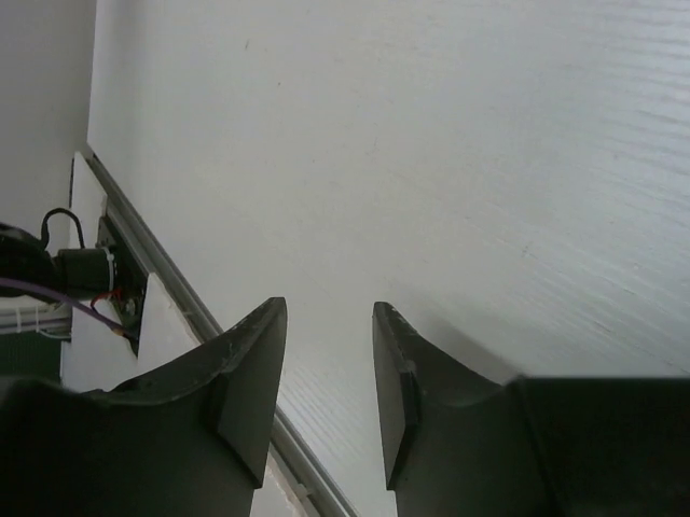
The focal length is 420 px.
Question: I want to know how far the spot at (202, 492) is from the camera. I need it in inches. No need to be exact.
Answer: approx. 3 inches

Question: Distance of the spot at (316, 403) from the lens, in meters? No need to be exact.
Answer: approx. 0.25 meters

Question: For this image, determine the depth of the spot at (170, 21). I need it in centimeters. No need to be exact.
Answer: approx. 39 centimeters

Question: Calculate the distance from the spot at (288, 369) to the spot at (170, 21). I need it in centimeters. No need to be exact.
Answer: approx. 34 centimeters

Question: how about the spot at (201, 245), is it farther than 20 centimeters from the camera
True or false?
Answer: true

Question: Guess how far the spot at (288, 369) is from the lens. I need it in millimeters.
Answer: approx. 265 millimeters

